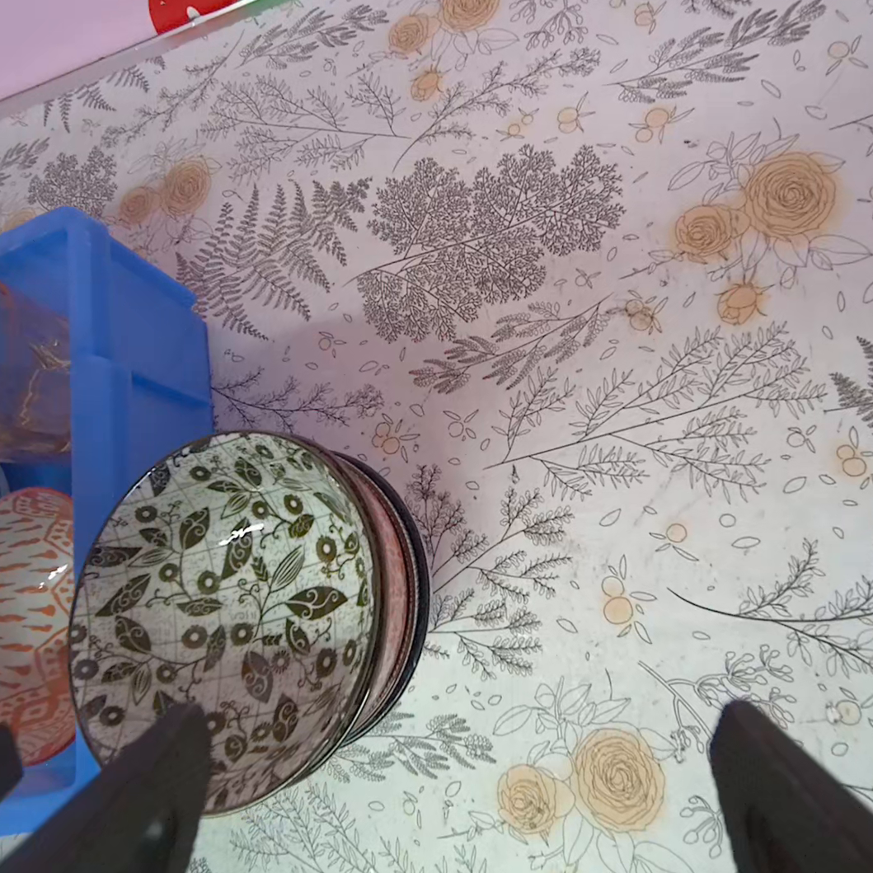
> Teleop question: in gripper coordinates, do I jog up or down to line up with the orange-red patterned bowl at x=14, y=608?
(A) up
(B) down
B
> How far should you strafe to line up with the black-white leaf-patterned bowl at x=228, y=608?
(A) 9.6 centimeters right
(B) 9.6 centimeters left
B
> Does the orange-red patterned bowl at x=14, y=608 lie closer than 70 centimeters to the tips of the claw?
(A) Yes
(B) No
A
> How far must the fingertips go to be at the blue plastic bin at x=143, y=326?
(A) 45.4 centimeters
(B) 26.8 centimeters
B
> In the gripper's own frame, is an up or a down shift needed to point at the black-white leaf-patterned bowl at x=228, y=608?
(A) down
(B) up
A
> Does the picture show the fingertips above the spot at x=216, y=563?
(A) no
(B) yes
A
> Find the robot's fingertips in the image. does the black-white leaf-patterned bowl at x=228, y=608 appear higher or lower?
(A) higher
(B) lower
A
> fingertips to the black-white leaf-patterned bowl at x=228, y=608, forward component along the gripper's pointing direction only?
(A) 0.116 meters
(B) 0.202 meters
A
